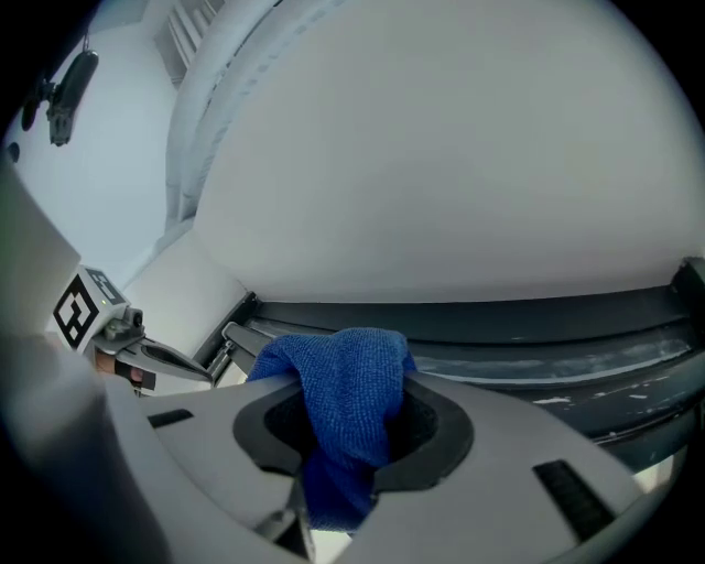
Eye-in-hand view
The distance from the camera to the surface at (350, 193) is 0.134 metres.
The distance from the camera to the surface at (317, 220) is 0.169 metres.
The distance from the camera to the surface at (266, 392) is 0.062 metres.
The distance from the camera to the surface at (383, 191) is 0.122 metres.
